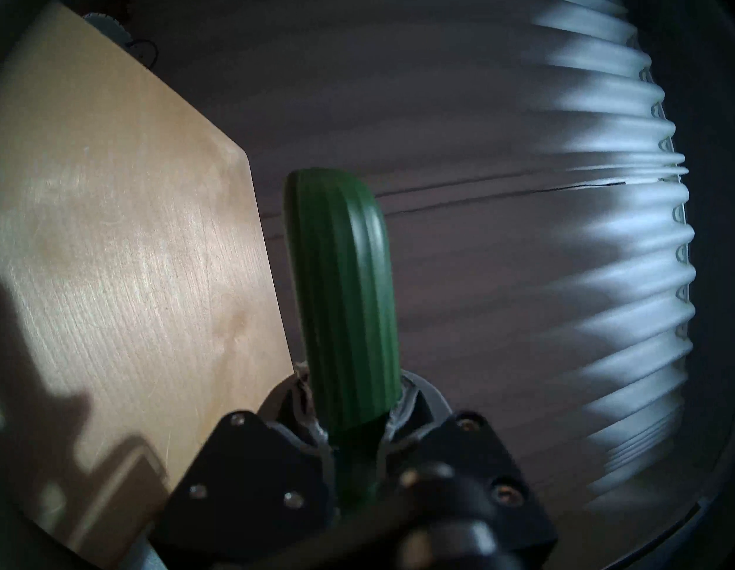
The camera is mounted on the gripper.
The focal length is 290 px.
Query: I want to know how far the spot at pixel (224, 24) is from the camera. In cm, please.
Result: 91.6
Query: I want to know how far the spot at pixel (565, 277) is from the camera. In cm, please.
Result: 123.0
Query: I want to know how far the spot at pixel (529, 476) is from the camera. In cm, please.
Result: 131.6
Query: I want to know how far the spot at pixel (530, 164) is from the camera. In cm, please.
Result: 111.8
